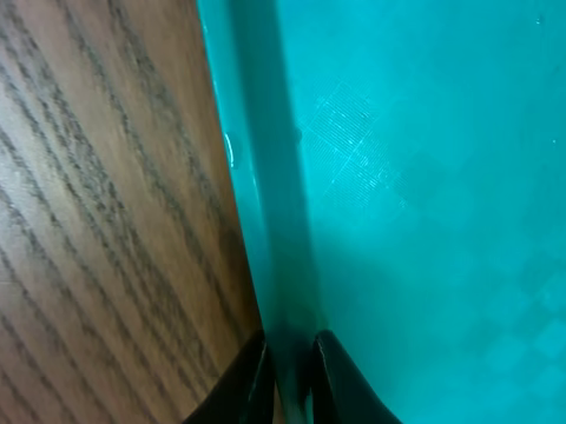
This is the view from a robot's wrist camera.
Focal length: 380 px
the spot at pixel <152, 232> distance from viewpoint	3.5 inches
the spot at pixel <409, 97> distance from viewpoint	3.4 inches
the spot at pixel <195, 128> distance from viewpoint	3.3 inches
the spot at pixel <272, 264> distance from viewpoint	3.5 inches
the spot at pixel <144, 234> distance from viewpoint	3.5 inches
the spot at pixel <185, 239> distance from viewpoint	3.6 inches
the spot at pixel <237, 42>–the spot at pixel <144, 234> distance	1.9 inches
